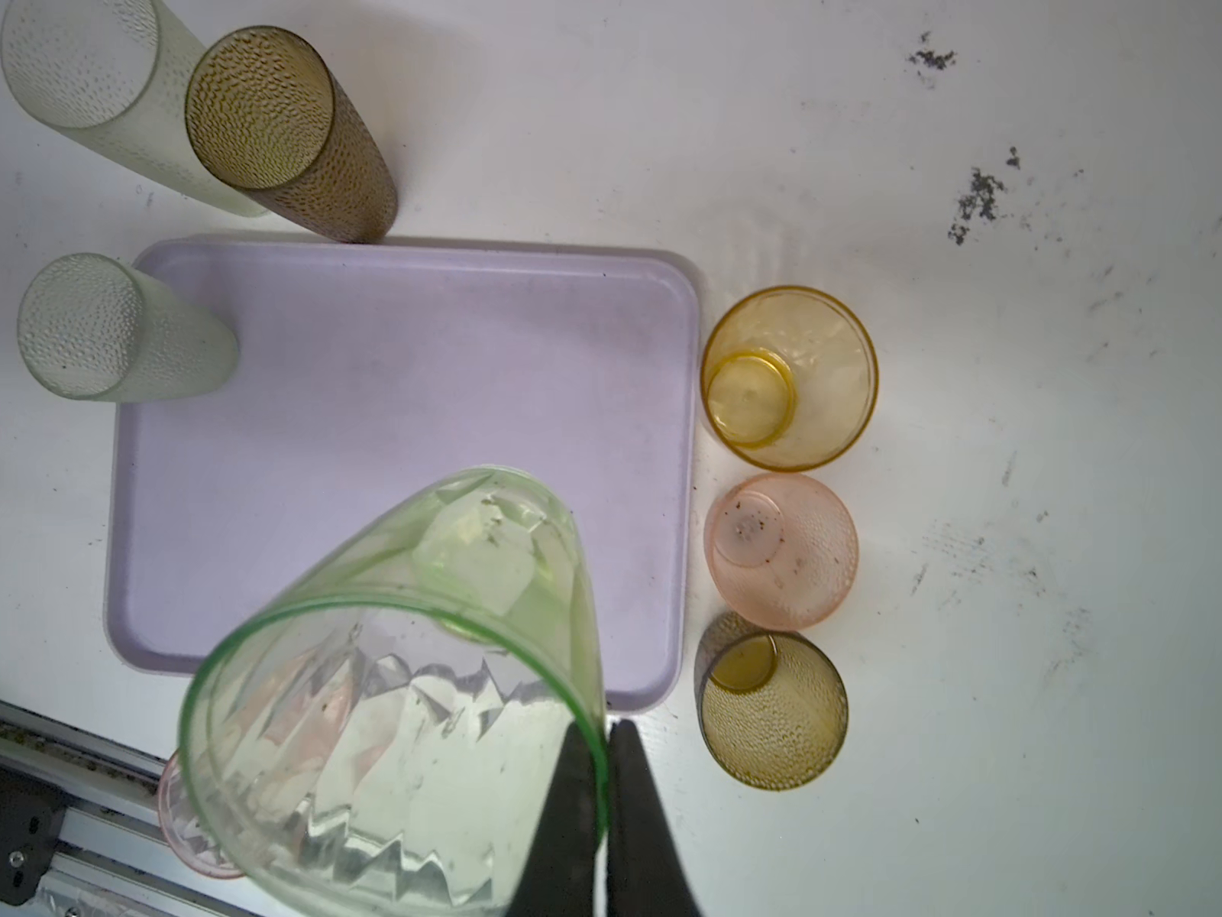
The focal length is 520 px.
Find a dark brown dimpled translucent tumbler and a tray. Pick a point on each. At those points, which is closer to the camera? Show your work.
Dark brown dimpled translucent tumbler: at (276, 128), depth ≈ 29.9 cm
Tray: at (423, 361), depth ≈ 34.2 cm
Depths: 29.9 < 34.2
Answer: dark brown dimpled translucent tumbler
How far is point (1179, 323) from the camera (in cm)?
32.0
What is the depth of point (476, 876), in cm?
10.2
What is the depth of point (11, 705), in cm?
36.0
